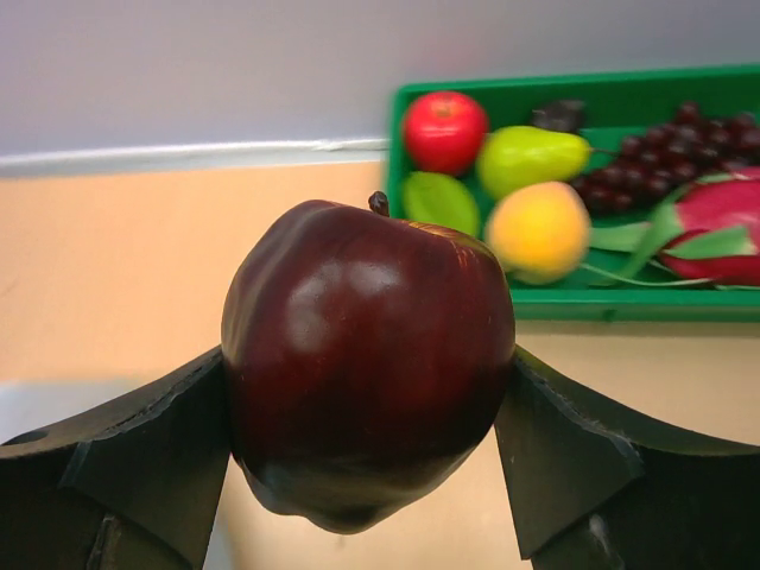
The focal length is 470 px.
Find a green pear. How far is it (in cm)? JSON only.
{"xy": [531, 157], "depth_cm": 39.5}
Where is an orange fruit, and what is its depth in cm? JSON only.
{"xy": [540, 229], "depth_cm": 34.7}
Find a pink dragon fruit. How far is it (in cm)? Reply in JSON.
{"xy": [723, 214], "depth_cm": 32.6}
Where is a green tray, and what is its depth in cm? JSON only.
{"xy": [570, 304], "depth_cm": 34.0}
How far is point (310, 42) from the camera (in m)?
0.434
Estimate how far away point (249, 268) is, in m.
0.112
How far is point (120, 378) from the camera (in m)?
0.426
